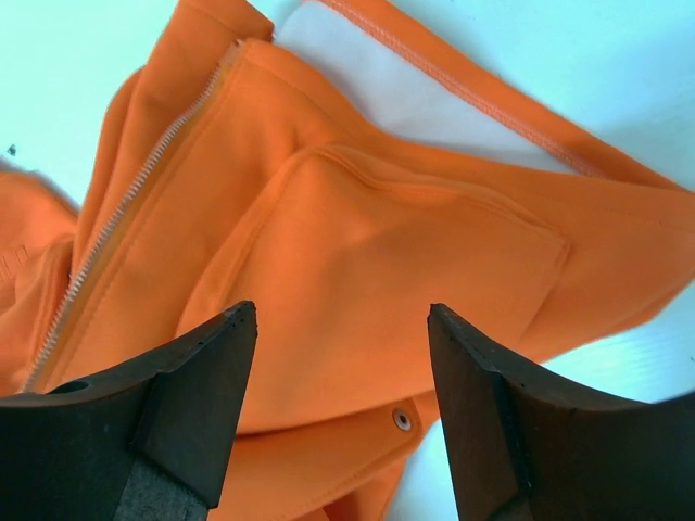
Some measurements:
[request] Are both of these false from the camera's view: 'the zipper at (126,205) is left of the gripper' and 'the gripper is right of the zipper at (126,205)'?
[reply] No.
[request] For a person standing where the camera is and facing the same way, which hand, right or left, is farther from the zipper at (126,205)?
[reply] Right.
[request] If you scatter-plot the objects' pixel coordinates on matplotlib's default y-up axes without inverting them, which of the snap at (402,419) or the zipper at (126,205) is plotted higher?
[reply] The snap.
